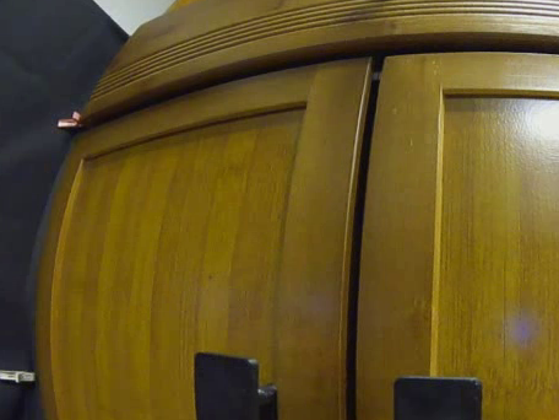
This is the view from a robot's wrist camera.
How far is the spot at pixel x=156, y=200 from where the picture was taken? Answer in a sentence.
The depth is 0.245 m.
The spot at pixel x=155, y=157 and the spot at pixel x=510, y=243: distance? Answer in a sentence.
My estimate is 0.225 m.
Who is nearer to the camera, the spot at pixel x=155, y=157 or the spot at pixel x=410, y=319? Answer in a sentence.
The spot at pixel x=410, y=319 is nearer.
